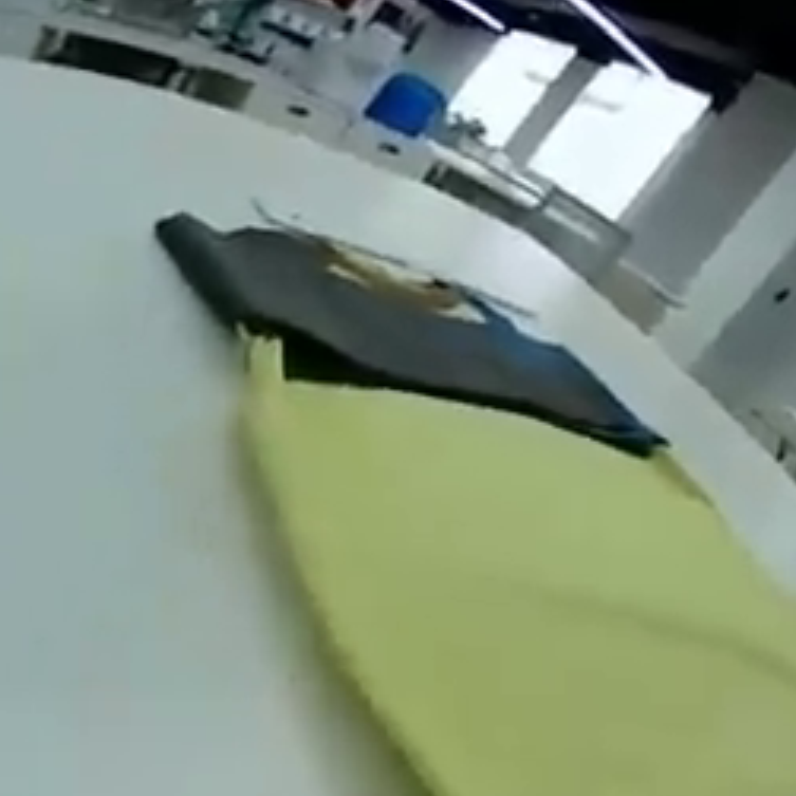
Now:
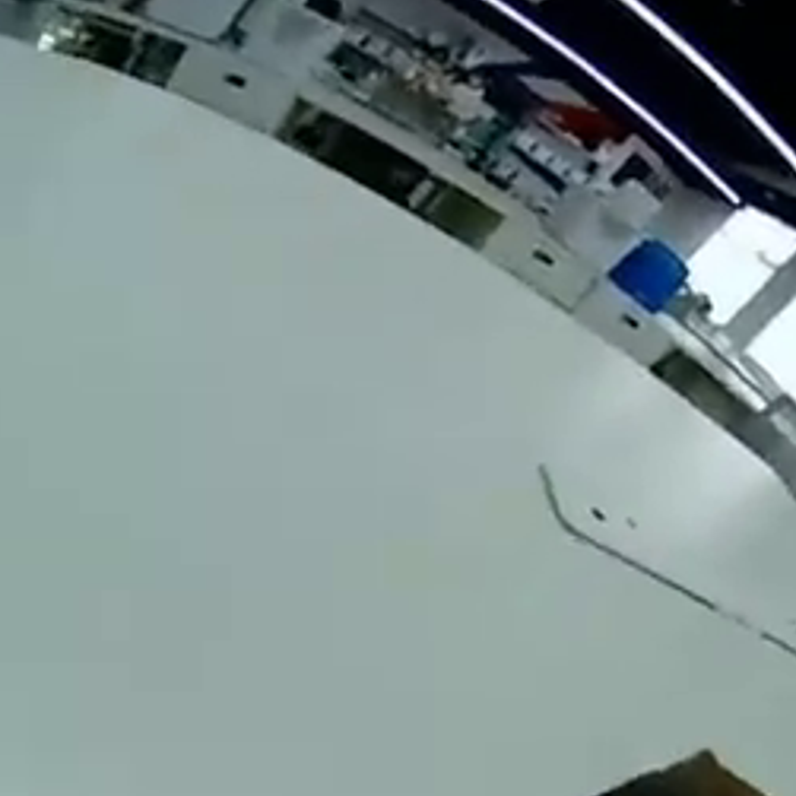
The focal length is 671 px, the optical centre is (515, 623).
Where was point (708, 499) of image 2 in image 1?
[425, 227]
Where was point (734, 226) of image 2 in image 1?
[501, 52]
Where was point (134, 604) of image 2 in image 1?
[23, 239]
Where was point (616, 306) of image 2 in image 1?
[374, 137]
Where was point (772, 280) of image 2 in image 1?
[545, 95]
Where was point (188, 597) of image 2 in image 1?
[48, 236]
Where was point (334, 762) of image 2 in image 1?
[125, 276]
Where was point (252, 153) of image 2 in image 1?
[26, 75]
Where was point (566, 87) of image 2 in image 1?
out of view
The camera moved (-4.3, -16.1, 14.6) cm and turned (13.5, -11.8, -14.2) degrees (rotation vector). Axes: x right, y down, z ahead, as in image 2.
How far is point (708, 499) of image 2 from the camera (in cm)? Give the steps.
In image 1: (425, 227)
Lens distortion: too large to triangulate
Depth by eye ≈ 59.2 cm
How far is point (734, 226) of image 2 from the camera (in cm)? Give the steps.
In image 1: (501, 52)
Lens distortion: too large to triangulate
Depth by eye ≈ 613.1 cm
